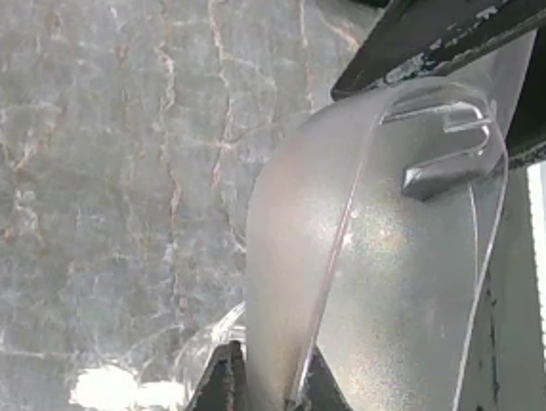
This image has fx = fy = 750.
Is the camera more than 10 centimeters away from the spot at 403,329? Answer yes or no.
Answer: Yes.
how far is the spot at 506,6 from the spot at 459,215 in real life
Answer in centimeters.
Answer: Straight line: 4.8 centimeters.
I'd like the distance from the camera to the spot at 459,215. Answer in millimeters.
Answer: That's 175 millimeters.
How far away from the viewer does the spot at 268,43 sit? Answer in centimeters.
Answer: Looks like 52.1 centimeters.
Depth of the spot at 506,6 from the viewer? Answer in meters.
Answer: It's 0.153 meters away.
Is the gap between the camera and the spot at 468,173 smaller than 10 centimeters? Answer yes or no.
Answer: No.
